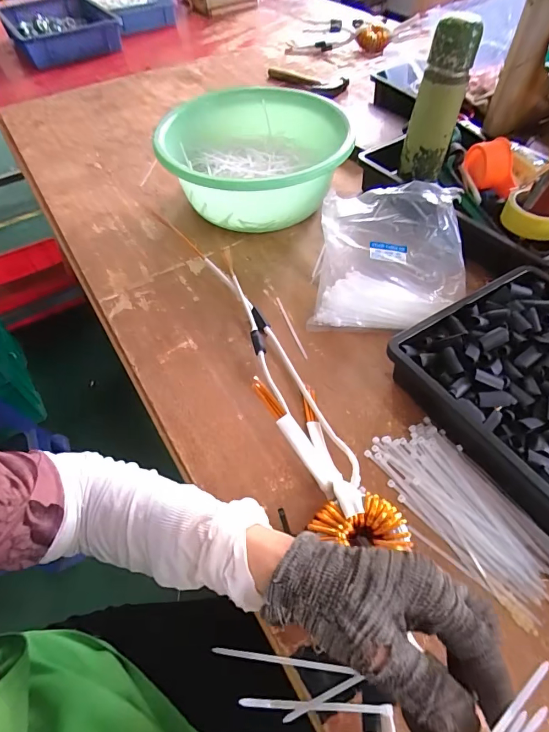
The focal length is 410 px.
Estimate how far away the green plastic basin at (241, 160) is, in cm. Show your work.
Endpoints: (152, 146), (354, 146)
Physical span ≈ 34.6 cm
Apparent span = 354 - 152 = 202 px
Depth = focal length · physical span / apparent span = 410 · 34.6 / 202 = 70.2 cm
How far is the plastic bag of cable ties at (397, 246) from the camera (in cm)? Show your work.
Endpoints: (313, 274), (466, 275)
Physical span ≈ 21.7 cm
Apparent span = √((466 - 313)² + (275 - 274)²) = 153 px
Depth = focal length · physical span / apparent span = 410 · 21.7 / 153 = 58.2 cm
